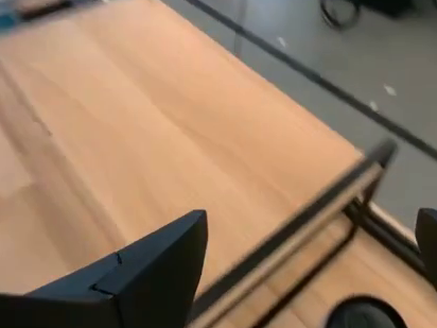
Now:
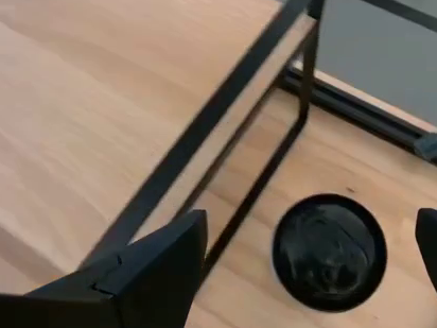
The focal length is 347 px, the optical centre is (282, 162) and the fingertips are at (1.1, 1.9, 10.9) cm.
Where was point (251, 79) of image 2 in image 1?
[331, 200]
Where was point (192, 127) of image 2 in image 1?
[287, 226]
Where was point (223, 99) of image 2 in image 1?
[311, 210]
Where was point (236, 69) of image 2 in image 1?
[325, 192]
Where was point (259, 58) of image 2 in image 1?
[339, 187]
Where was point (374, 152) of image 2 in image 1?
[402, 278]
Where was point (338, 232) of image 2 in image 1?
out of view
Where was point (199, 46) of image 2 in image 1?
[299, 168]
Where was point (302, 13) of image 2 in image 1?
[375, 162]
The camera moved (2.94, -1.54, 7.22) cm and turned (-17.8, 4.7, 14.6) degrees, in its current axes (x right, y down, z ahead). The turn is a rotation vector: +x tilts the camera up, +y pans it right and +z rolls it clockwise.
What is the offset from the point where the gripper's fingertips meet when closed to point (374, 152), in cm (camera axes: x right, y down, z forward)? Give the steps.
Match in image 1: (402, 278)
Lens distortion: small, but the parallax is too slight for a reliable depth
Estimated depth ≈ 34.7 cm
Right of the camera = (x - centre x) * depth / focal length = (374 - 282) * 34.7 / 347 = 9.2 cm
Down from the camera = (y - centre y) * depth / focal length = (152 - 162) * 34.7 / 347 = -1.0 cm
Offset = (right, down, depth) - fingertips = (9.2, -1.0, 34.7) - (1.1, 1.9, 10.9) = (8.1, -2.9, 23.8) cm
Would closing now pinch that exact spot? no
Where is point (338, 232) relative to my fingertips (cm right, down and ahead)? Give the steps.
Match in image 1: out of view, so can't triangulate
Estimated depth ≈ 16.9 cm
Right of the camera = (x - centre x) * depth / focal length = (338 - 282) * 16.9 / 347 = 2.7 cm
Down from the camera = (y - centre y) * depth / focal length = (232 - 162) * 16.9 / 347 = 3.4 cm
Offset = (right, down, depth) - fingertips = (2.7, 3.4, 16.9) - (1.1, 1.9, 10.9) = (1.6, 1.5, 6.0) cm
Would closing now pinch that exact spot? no
